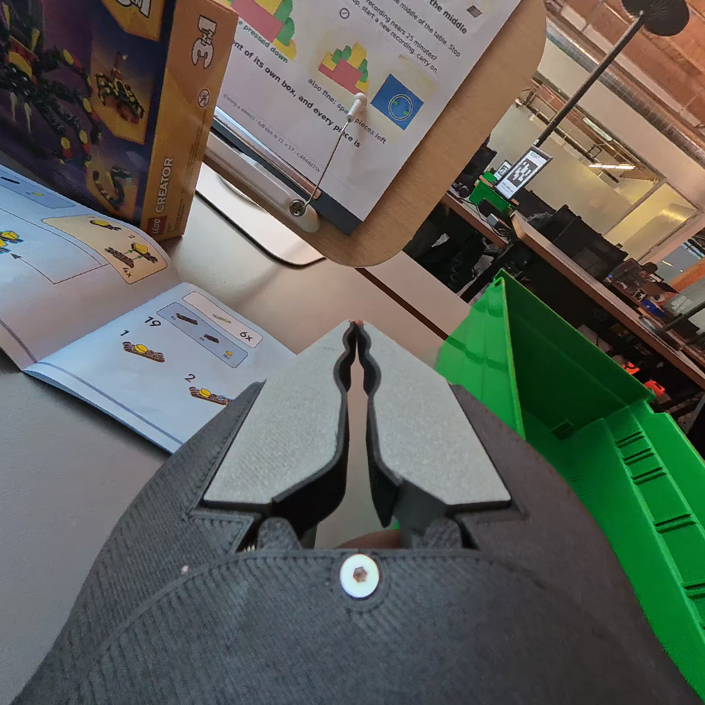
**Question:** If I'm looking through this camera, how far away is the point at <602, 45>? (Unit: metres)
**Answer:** About 4.836 m

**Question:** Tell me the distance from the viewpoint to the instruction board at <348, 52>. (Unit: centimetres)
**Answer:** About 22.9 cm

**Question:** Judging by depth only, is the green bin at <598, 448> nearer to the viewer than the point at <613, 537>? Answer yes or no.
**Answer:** No

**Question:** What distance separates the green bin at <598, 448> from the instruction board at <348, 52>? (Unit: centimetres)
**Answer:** About 42.1 cm

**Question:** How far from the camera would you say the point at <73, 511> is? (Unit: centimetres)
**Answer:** About 12.0 cm

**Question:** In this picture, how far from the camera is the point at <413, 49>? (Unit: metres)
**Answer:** About 0.228 m

